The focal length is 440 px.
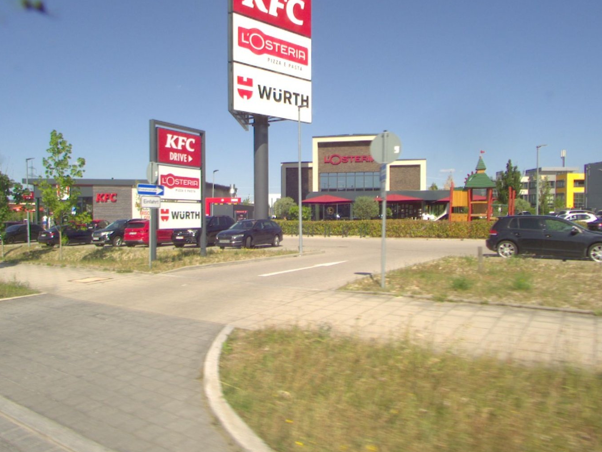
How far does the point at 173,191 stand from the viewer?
1449 centimetres

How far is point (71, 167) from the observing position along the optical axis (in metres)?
20.8

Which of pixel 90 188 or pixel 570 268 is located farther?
pixel 90 188

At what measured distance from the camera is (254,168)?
3634cm

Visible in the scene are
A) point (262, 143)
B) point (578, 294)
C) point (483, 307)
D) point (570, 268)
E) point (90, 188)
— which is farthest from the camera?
point (90, 188)

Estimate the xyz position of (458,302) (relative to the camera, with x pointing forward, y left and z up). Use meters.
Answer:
(7.22, -2.50, -1.18)

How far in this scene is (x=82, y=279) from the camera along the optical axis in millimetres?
10525

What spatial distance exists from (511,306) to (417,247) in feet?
52.3

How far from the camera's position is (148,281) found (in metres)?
9.98

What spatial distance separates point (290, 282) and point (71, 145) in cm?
1600

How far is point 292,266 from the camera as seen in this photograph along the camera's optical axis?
13.2 metres

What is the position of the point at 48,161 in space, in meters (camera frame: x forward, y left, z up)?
(20.05, 12.04, 2.96)

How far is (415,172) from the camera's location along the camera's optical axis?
45.8 metres

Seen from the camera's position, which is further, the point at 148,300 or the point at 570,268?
the point at 570,268

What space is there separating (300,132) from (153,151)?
22.3ft

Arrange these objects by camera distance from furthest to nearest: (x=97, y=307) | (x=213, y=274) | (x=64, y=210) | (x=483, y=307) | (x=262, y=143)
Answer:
1. (x=262, y=143)
2. (x=64, y=210)
3. (x=213, y=274)
4. (x=97, y=307)
5. (x=483, y=307)

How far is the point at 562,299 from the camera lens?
24.7 ft

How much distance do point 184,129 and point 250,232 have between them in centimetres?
767

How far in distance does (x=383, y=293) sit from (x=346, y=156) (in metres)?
39.8

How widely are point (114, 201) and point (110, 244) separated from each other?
1193 inches

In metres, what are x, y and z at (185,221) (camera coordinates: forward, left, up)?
(14.93, 4.02, 0.15)

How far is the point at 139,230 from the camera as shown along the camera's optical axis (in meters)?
24.6

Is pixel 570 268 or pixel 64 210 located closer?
pixel 570 268
